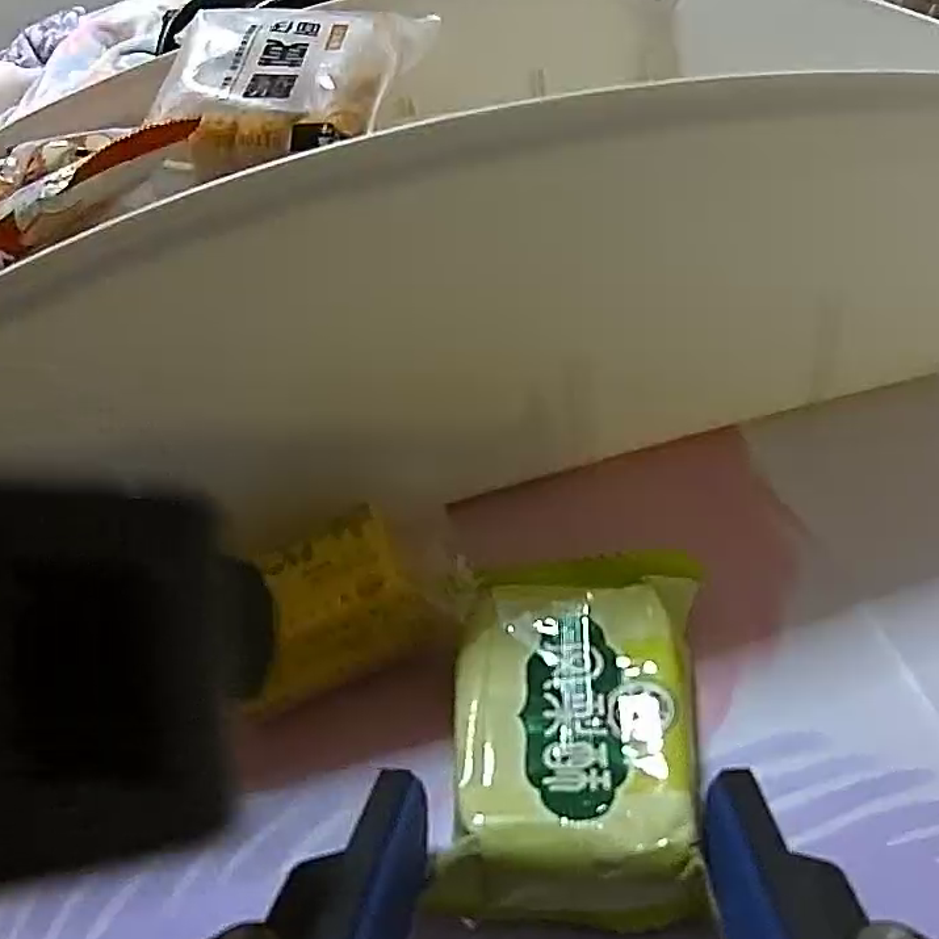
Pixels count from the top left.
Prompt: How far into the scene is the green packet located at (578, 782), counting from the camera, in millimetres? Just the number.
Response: 117

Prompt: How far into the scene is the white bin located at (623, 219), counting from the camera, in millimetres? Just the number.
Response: 132

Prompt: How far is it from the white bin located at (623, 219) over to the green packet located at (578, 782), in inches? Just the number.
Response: 3.8

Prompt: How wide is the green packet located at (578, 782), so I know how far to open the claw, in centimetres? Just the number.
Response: 3.7

